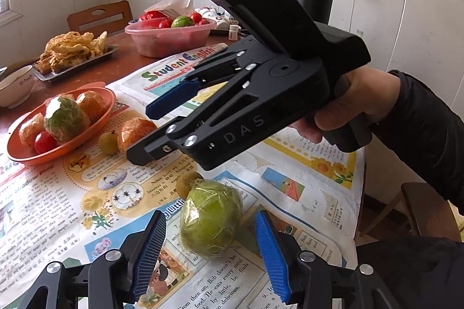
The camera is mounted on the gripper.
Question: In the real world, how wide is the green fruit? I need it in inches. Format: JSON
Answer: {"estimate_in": 1.3}

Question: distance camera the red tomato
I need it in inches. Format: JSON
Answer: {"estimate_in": 6.9}

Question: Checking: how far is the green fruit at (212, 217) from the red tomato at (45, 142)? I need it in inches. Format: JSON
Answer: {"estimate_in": 7.7}

